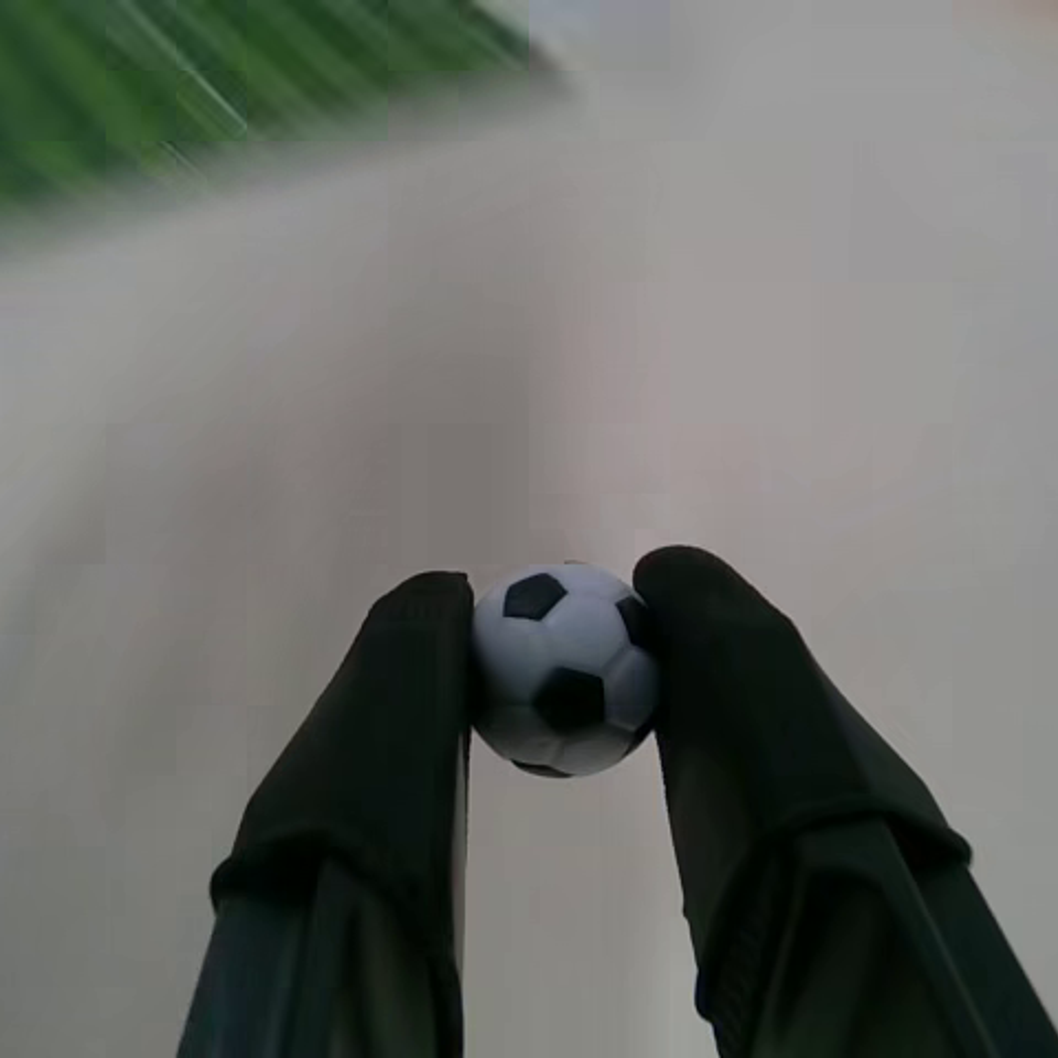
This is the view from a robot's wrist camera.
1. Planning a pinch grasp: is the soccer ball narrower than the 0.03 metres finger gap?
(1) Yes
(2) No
(1)
